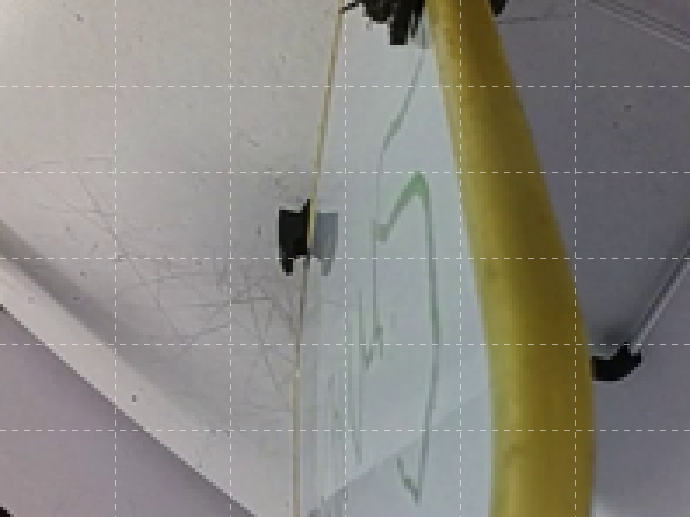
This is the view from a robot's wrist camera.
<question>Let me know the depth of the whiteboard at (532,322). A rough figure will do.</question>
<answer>0.05 meters</answer>
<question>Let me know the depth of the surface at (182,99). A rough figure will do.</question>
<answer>0.35 meters</answer>
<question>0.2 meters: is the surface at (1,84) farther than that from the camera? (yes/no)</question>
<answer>yes</answer>
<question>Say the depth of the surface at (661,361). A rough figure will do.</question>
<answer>0.28 meters</answer>
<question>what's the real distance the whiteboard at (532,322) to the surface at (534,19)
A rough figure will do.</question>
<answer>0.20 meters</answer>
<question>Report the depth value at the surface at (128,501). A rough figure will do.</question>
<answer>0.72 meters</answer>
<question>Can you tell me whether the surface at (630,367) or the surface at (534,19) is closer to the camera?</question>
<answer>the surface at (534,19)</answer>
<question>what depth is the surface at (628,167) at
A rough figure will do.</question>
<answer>0.24 meters</answer>
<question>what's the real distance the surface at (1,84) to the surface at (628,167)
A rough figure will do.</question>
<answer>0.40 meters</answer>
